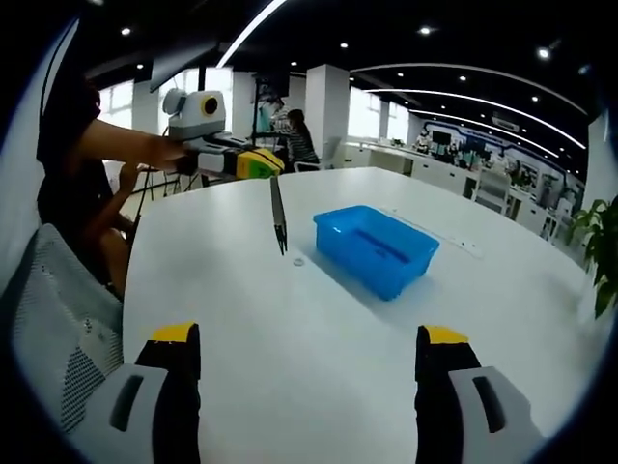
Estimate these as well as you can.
The point at x=422, y=159 or the point at x=281, y=361: which one is farther away from the camera? Answer in a sentence.
Answer:
Between the point at x=422, y=159 and the point at x=281, y=361, the one lying at greater depth is the point at x=422, y=159.
Measure the point at x=393, y=383 to the point at x=243, y=372, straight line. Answer in a sentence.
Answer:
The Euclidean distance from the point at x=393, y=383 to the point at x=243, y=372 measures 133 millimeters.
Is the point at x=243, y=372 out past 320 millimeters from the camera? Answer yes or no.
Answer:
no
Which sits in front relative to the camera, the point at x=393, y=383 or the point at x=172, y=200? Answer in a sentence.
Answer:
Between the point at x=393, y=383 and the point at x=172, y=200, the lens is nearest to the point at x=393, y=383.
